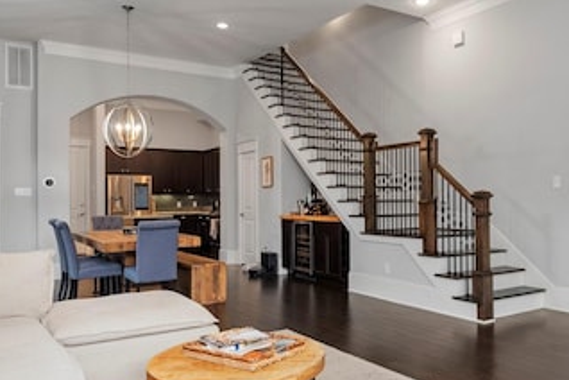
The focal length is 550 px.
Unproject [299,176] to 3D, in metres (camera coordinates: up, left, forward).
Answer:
(0.21, -0.28, 8.87)

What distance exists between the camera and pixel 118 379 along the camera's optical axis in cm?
327

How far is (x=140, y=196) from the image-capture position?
1234 cm

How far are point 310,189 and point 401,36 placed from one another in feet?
9.22

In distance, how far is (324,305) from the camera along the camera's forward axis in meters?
5.87

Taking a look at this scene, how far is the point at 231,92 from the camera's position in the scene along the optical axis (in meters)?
9.66

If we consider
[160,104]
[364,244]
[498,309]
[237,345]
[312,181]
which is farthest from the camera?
[160,104]

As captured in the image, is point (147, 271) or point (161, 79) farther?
point (161, 79)

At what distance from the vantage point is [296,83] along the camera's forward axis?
956 centimetres

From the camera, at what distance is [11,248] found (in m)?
8.13

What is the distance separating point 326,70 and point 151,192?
5438 millimetres

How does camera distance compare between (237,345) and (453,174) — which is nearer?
(237,345)

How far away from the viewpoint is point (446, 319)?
500cm

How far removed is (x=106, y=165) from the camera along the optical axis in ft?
39.3

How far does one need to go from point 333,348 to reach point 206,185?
9614 millimetres

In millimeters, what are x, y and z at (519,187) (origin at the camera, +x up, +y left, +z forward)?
(29, -2560, 5697)

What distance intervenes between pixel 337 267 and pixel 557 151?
3.15 meters

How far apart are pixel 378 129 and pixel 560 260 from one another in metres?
3.43

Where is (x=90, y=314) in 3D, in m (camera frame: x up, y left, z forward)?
(-0.75, 1.14, 3.44)

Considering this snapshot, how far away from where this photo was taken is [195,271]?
6146mm

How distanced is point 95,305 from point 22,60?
5838mm

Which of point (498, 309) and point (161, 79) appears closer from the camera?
point (498, 309)

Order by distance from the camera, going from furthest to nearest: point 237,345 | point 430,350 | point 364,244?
point 364,244 → point 430,350 → point 237,345
